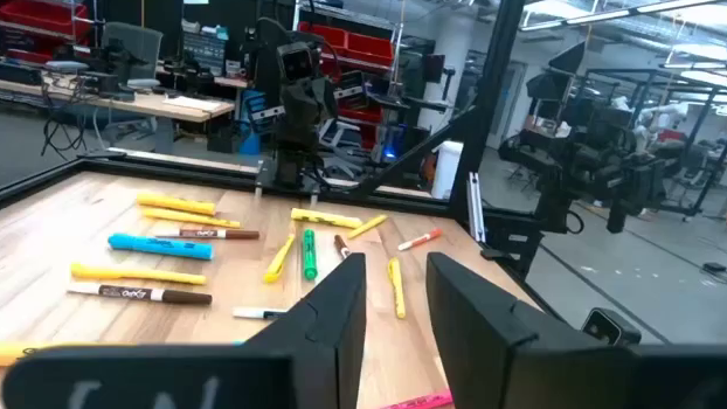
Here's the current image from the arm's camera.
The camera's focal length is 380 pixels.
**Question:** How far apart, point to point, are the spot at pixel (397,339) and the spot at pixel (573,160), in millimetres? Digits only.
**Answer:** 644

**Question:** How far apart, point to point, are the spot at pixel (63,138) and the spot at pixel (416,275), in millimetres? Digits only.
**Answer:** 2774

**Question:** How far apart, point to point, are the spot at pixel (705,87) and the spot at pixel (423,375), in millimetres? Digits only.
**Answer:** 5682

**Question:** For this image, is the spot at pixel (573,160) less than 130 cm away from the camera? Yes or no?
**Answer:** yes

